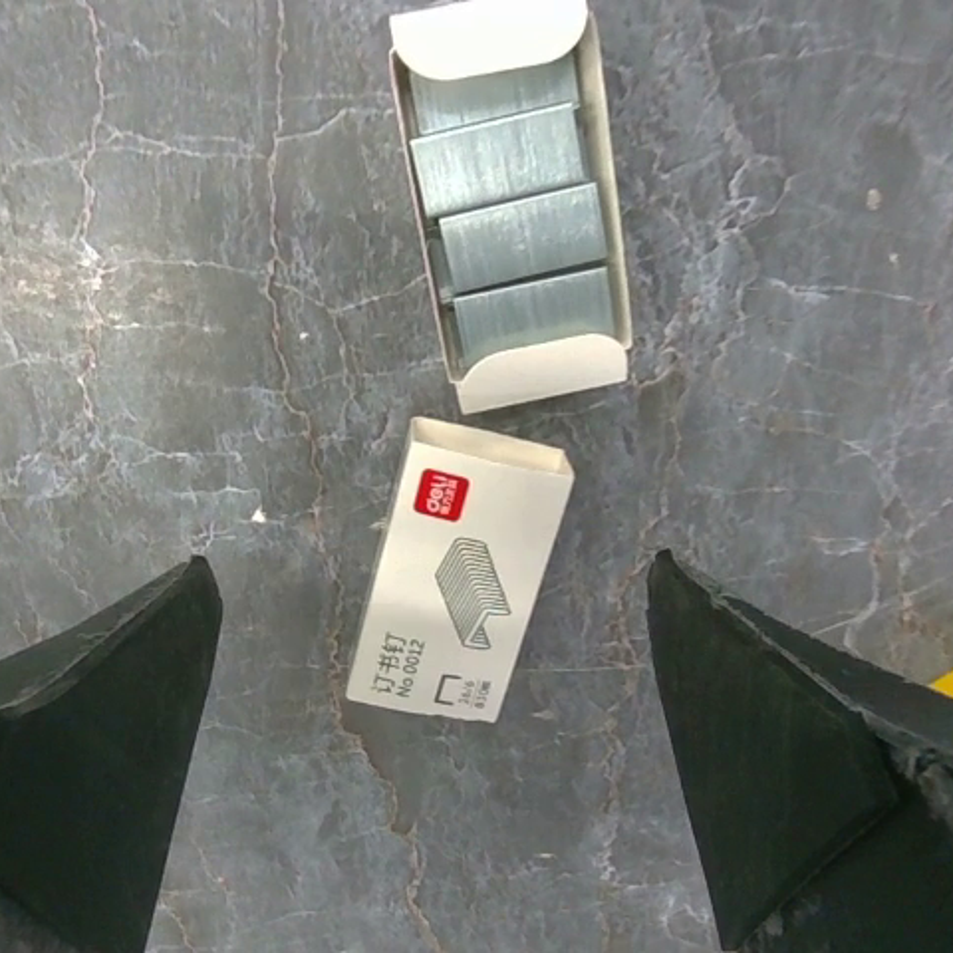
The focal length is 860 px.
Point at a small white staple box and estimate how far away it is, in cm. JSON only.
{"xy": [487, 481], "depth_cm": 15.0}
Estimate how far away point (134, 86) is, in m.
0.14
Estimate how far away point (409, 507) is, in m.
0.15
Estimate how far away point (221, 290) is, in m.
0.15
